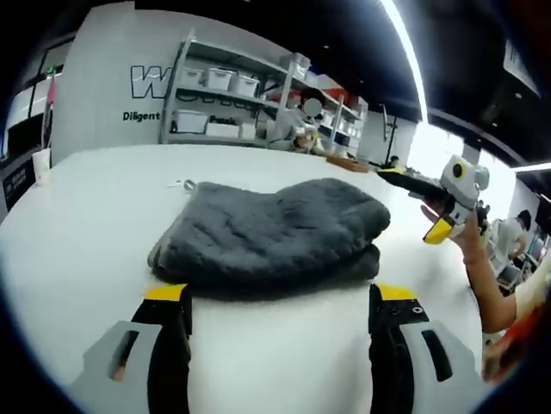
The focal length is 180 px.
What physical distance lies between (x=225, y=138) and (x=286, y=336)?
2.389 m

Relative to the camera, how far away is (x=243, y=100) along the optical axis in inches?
98.46

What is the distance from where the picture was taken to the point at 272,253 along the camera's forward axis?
0.152 meters

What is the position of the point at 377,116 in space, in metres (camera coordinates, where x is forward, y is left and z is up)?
(4.754, -3.202, 2.928)

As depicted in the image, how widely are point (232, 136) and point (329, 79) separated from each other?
3.095 m

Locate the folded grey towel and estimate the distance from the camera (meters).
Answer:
(271, 228), 0.195 meters

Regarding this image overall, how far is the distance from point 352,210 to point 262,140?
8.312ft

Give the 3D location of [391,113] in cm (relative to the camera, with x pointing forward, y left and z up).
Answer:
(448.8, -362.5, 299.3)

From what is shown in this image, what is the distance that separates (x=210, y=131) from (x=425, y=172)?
5706 mm

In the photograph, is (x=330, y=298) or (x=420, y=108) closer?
(x=330, y=298)

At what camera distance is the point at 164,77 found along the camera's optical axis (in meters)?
1.567

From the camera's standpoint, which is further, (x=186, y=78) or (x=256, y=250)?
(x=186, y=78)

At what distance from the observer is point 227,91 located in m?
1.733

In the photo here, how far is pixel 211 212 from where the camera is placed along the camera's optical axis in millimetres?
203

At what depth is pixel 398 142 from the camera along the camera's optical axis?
4.696 metres

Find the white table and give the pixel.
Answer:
(77, 216)

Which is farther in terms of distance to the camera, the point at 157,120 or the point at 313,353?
the point at 157,120

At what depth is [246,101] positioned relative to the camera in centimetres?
253.7

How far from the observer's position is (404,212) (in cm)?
52.0
